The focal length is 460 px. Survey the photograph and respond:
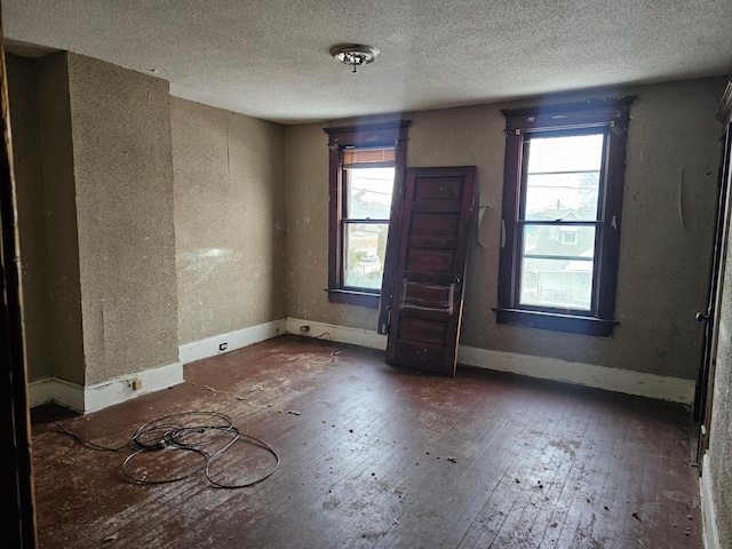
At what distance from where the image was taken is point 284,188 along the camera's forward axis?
566 cm

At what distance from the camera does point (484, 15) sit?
245cm

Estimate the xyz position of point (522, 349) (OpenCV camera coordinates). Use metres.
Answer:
(1.47, 0.71, 4.34)

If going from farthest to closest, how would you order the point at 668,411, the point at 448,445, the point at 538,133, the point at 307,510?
the point at 538,133 → the point at 668,411 → the point at 448,445 → the point at 307,510

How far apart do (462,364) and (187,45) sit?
11.8 ft

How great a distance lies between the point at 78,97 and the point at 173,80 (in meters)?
0.75

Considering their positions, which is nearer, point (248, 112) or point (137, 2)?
point (137, 2)

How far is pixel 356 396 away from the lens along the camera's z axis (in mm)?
3793

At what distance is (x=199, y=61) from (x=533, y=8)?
2.22 metres

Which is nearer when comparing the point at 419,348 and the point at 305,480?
the point at 305,480

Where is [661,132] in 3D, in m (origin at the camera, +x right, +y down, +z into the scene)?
(2.33, -1.12, 3.64)

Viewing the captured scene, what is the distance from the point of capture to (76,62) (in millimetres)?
3197

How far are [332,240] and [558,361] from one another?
8.92ft

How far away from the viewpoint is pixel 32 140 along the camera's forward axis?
3.38 meters

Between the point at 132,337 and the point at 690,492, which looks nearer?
the point at 690,492

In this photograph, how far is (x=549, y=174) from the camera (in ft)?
13.6

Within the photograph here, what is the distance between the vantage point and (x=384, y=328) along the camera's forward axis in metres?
4.92

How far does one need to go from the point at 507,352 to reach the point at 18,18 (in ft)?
14.3

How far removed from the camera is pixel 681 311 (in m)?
3.65

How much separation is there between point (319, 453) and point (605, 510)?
160 centimetres

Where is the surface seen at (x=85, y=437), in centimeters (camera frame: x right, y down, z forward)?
(-185, 107, 304)

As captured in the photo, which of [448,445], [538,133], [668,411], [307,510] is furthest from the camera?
[538,133]

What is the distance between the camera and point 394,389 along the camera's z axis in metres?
3.96
